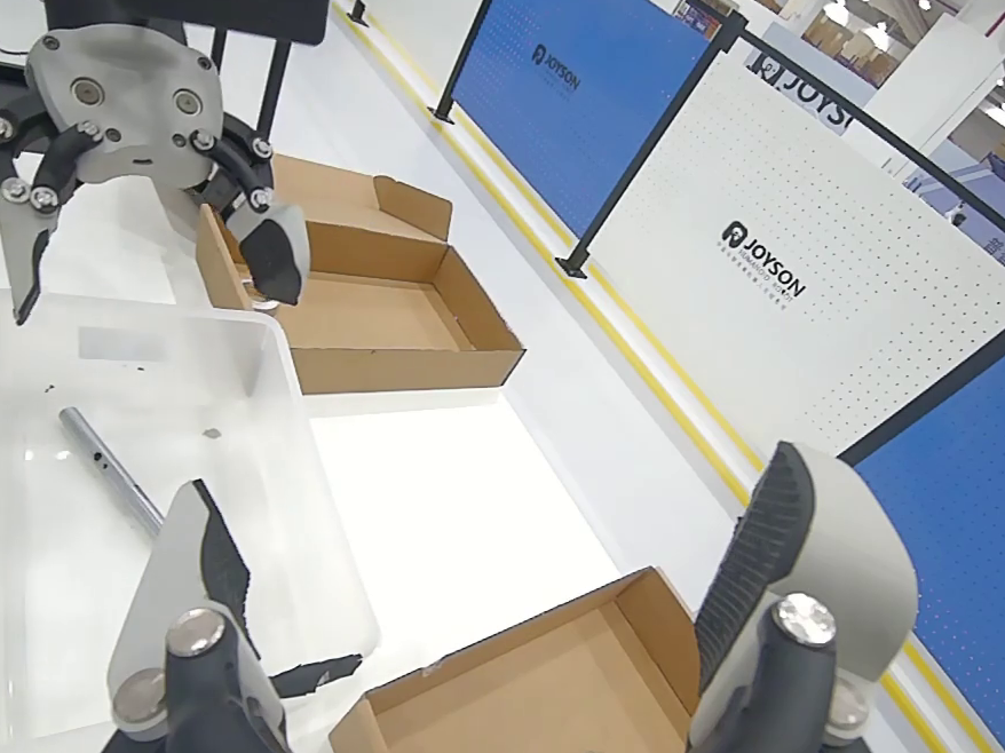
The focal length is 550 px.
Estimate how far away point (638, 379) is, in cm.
208.6
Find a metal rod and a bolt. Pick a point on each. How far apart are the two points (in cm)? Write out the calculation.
Metal rod: pixel (730, 31), depth: about 192.2 cm
Bolt: pixel (796, 613), depth: about 7.7 cm
Difference in the image plane: about 168.5 cm
Depth difference = 192.2 - 7.7 = 184.5 cm
Distance = sqrt(difference in the image plane^2 + depth difference^2) = sqrt(168.5^2 + 184.5^2) = 249.9 cm
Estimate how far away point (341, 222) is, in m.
0.72
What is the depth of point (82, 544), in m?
0.36
